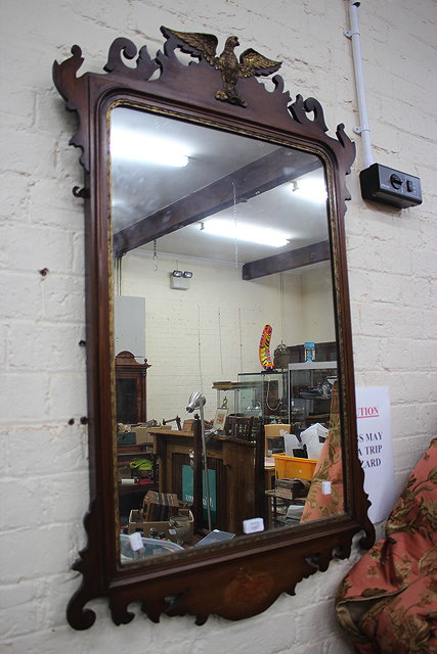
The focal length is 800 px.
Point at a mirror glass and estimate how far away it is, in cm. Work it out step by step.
Location: (214, 332)
Edges: (214, 127), (223, 538)
Apparent span = √((223 - 214)² + (538 - 127)²) = 411 px
Real span ≈ 65.7 cm
Depth = focal length × real span / apparent span = 800 × 65.7 / 411 = 127.9 cm
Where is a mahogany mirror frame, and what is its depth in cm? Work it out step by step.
Location: (262, 552)
Edges: (176, 37), (213, 613)
Apparent span = √((213 - 176)² + (613 - 37)²) = 577 px
Real span ≈ 84.2 cm
Depth = focal length × real span / apparent span = 800 × 84.2 / 577 = 116.7 cm
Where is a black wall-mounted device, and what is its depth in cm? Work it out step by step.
Location: (390, 186)
Edges: (359, 177), (421, 195)
Apparent span = √((421 - 359)² + (195 - 177)²) = 65 px
Real span ≈ 11.7 cm
Depth = focal length × real span / apparent span = 800 × 11.7 / 65 = 144.0 cm
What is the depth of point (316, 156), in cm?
137.5
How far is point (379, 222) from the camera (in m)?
1.48
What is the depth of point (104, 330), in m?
1.10
